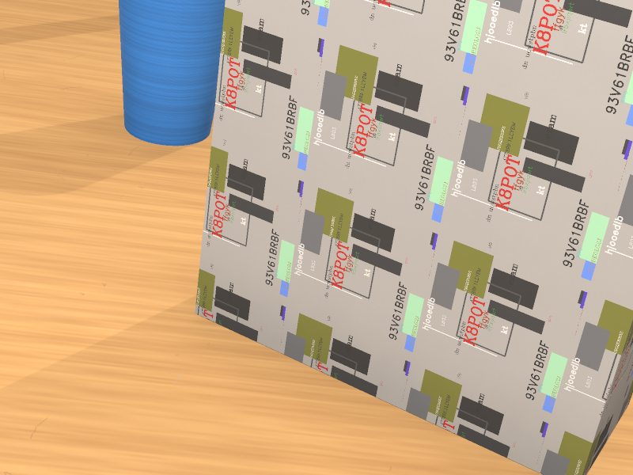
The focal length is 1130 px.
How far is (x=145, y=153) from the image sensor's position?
0.58m

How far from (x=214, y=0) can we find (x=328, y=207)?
0.19 m

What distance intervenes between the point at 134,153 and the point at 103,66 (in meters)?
0.12

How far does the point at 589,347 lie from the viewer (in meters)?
0.37

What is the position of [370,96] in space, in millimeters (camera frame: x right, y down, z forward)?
(18, -47, 375)

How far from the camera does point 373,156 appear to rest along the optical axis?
0.38 meters

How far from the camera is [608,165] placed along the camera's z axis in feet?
1.12

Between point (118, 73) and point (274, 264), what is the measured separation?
281mm

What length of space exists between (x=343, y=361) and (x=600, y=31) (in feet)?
0.53

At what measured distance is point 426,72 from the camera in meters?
0.36

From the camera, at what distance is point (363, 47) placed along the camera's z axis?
0.37m

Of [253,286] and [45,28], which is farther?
[45,28]

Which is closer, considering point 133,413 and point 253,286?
point 133,413

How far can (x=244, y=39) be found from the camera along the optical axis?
0.39m

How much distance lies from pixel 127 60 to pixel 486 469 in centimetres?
29.0

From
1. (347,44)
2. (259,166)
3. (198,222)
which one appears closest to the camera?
(347,44)

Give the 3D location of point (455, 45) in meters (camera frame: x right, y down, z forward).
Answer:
(0.043, -0.060, 0.352)

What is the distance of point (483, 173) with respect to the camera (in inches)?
14.33

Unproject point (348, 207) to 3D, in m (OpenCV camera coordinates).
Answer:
(0.011, -0.010, 0.396)

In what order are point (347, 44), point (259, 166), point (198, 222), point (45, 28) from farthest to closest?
point (45, 28), point (198, 222), point (259, 166), point (347, 44)

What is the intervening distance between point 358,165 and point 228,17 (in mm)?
69

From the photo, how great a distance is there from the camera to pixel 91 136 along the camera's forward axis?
0.58m
